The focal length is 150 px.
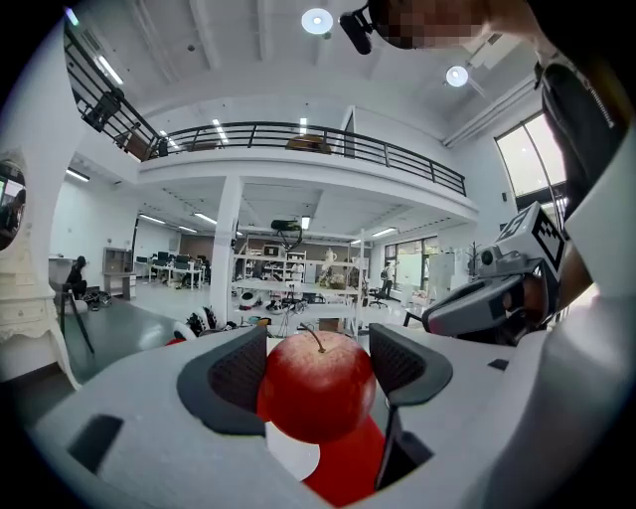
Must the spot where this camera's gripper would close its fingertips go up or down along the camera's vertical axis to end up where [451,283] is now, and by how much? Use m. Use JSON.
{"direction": "down", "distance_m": 0.752}

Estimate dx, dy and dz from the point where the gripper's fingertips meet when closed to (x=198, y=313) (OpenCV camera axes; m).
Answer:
(-1.503, 0.705, 1.391)

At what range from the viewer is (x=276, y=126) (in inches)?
102.31

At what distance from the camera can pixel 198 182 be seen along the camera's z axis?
2.104 m

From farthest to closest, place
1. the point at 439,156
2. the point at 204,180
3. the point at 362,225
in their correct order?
1. the point at 362,225
2. the point at 439,156
3. the point at 204,180

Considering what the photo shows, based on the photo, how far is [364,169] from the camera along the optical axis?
87.33 inches

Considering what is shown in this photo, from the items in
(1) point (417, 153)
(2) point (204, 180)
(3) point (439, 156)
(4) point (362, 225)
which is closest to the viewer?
(2) point (204, 180)

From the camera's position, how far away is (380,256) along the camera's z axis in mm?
6000

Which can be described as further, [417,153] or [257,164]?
[417,153]

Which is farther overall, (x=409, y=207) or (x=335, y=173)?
(x=409, y=207)

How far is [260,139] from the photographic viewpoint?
2.518m

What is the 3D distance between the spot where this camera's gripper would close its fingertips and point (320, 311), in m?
2.365

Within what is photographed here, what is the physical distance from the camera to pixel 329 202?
11.617 feet

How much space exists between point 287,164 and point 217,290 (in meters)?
2.191

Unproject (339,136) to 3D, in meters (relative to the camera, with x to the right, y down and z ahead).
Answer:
(0.449, -2.484, 2.719)

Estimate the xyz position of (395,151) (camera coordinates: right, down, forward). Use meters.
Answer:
(1.699, -2.249, 2.743)

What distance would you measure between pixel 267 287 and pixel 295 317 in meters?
0.595

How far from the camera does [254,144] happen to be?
7.391ft

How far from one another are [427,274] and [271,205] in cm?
572.7

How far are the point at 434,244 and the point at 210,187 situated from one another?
22.481 feet

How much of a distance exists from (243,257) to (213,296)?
74.3 centimetres

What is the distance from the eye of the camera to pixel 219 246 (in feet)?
6.400

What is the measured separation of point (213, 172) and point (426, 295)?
6437 millimetres

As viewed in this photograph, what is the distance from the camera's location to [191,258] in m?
5.066

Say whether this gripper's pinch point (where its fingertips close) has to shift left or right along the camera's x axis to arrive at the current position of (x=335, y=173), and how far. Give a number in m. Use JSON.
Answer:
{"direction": "right", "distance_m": 0.265}

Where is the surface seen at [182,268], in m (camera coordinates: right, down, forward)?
(-5.170, 0.612, 4.545)

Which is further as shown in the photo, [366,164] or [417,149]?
[417,149]
